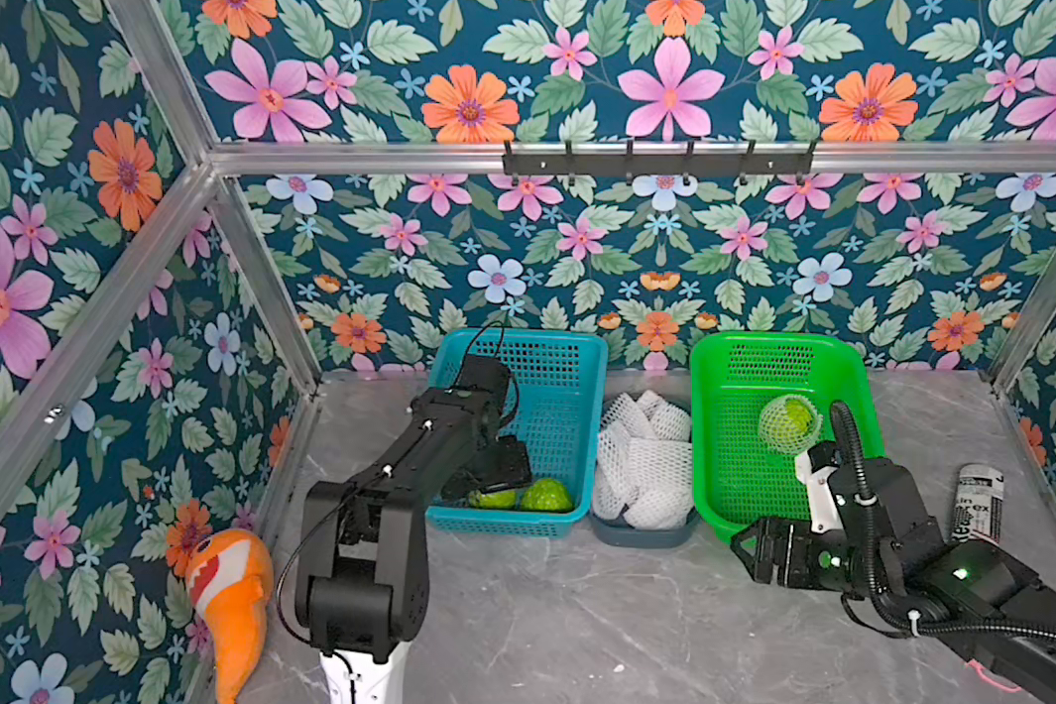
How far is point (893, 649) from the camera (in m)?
0.930
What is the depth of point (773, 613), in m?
0.961
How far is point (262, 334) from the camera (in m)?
1.141
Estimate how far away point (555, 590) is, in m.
0.976
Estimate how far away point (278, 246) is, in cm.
106.1
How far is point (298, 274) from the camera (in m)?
1.108
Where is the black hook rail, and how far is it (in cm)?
(629, 163), 93.5 cm
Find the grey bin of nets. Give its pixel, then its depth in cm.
(609, 533), 101.1 cm
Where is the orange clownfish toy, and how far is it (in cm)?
(232, 604), 88.4 cm
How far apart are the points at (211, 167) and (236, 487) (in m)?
0.441
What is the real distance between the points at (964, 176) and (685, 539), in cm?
62.9
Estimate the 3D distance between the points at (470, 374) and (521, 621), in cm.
33.3
